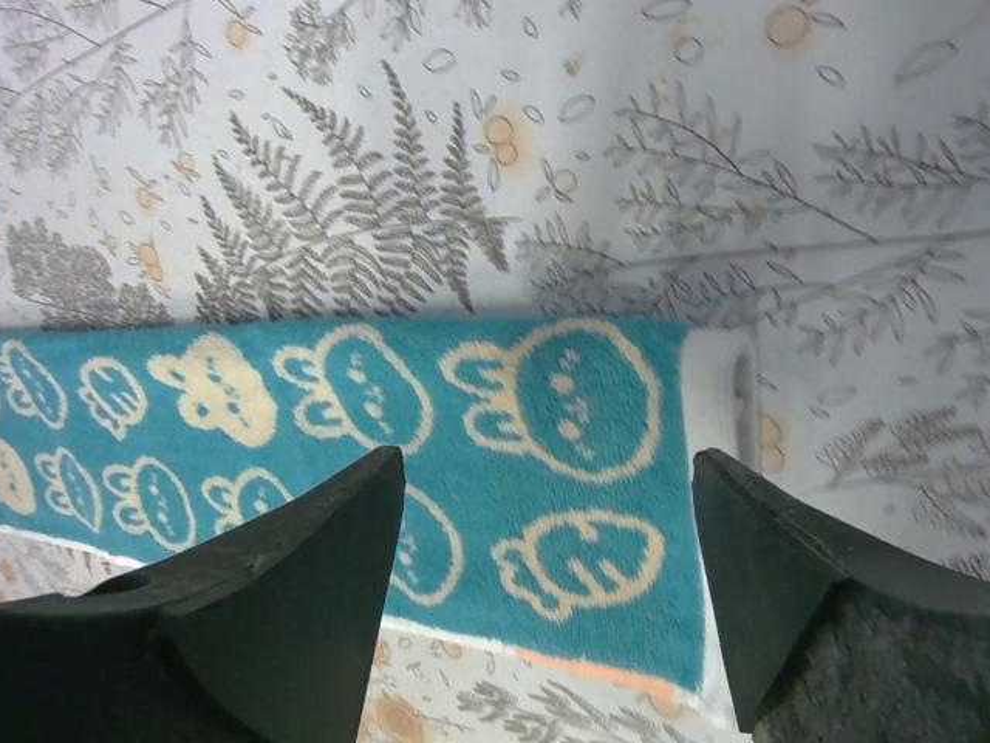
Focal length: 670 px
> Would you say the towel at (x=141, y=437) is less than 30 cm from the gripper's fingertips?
Yes.
